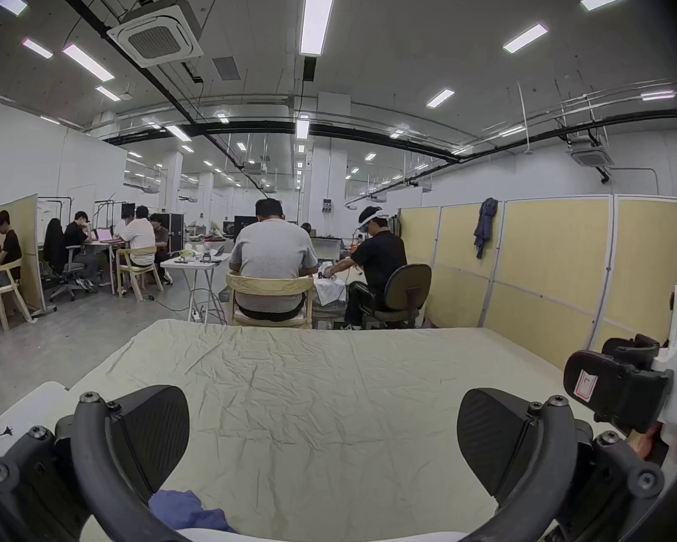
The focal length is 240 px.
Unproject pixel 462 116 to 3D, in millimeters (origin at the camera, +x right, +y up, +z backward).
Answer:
(3950, 4808, -5876)

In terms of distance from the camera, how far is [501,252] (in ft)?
5.49

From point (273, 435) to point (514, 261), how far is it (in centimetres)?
188.5

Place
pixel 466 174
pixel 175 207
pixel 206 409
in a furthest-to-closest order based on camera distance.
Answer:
pixel 466 174
pixel 175 207
pixel 206 409

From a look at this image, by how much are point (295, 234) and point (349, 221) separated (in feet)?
18.77

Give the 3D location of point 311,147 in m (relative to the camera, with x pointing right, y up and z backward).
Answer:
(-0.762, 3.641, -6.443)

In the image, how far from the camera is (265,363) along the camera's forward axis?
84.4cm

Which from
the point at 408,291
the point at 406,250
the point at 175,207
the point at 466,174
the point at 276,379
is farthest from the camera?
the point at 466,174

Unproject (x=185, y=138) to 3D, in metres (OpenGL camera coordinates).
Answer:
(-3.886, 3.442, -4.723)

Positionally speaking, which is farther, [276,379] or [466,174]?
[466,174]

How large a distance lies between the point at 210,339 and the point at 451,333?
1.29 meters

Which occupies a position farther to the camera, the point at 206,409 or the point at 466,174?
the point at 466,174

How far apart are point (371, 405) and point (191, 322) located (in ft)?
3.21

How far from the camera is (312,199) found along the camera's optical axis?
6.44 metres

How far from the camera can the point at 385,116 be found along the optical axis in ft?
21.64

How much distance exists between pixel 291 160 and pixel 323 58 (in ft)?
10.65

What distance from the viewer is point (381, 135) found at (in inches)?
231.84

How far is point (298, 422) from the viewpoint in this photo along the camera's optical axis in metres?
0.57

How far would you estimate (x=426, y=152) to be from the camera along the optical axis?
20.383ft

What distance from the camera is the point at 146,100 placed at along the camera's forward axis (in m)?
4.11

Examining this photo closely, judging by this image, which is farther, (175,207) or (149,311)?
(175,207)

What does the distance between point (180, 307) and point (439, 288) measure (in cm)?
299.1

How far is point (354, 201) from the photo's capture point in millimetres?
7223
